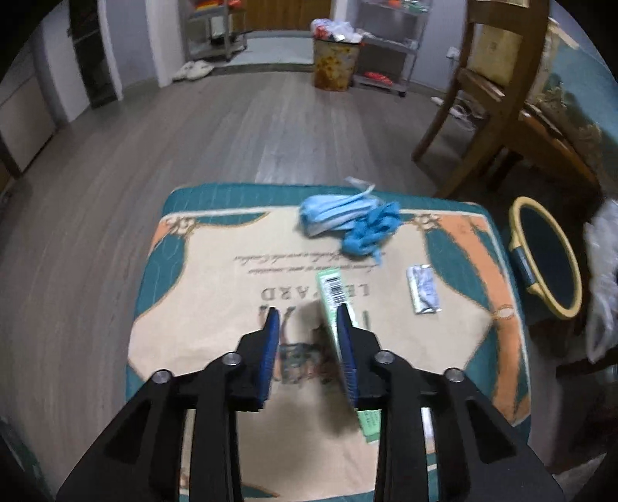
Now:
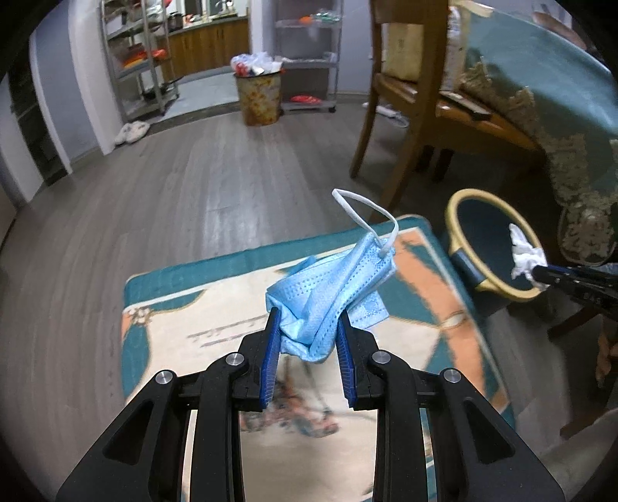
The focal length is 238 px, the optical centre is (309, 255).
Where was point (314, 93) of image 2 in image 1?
[387, 74]
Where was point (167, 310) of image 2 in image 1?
[216, 225]
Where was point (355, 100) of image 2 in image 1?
[425, 93]
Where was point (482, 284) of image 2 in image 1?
[533, 286]
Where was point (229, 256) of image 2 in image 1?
[298, 187]
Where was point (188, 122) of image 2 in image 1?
[254, 73]
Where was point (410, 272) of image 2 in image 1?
[475, 253]
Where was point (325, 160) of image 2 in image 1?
[389, 137]
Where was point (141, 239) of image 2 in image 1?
[186, 168]
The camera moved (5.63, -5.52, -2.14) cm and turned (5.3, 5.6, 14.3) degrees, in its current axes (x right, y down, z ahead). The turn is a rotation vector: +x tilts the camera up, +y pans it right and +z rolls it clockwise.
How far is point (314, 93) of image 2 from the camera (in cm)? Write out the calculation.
In image 1: (387, 74)
Lens distortion: too large to triangulate
Estimated depth ≈ 118.8 cm
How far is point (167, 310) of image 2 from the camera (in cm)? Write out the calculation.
In image 1: (216, 225)
Lens distortion: too large to triangulate
Estimated depth ≈ 27.8 cm
